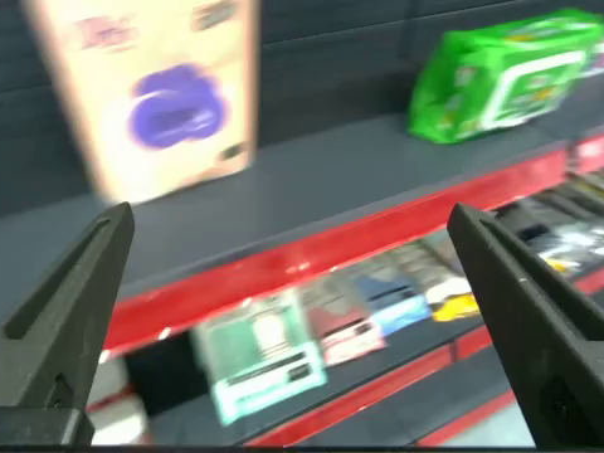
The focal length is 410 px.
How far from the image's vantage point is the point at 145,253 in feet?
1.11

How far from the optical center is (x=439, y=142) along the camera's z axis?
0.48 m

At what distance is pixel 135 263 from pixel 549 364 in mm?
304

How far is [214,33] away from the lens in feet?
1.06

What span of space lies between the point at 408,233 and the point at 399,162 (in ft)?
0.29

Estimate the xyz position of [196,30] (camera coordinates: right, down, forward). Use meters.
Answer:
(-0.081, -0.151, 0.315)

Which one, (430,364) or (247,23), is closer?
(247,23)

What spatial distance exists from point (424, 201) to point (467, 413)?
890 millimetres

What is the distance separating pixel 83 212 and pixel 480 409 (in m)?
1.09

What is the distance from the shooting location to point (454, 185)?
0.42 m

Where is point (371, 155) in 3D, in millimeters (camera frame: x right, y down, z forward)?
(75, -77, 459)

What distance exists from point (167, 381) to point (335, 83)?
1.771 feet

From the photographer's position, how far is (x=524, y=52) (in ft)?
1.38

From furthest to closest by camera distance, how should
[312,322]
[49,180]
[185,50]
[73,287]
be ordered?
[312,322] > [49,180] > [185,50] > [73,287]

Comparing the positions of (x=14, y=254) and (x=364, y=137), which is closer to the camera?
(x=14, y=254)

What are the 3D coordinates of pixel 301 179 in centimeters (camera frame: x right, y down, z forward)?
(-0.1, -4.7, 42.1)

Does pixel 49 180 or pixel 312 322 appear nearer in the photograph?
pixel 49 180

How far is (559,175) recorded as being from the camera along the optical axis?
1.613 ft

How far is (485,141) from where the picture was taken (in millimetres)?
484

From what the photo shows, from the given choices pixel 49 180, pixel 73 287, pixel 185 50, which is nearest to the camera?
pixel 73 287

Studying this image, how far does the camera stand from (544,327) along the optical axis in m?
0.09

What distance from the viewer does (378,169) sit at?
437mm
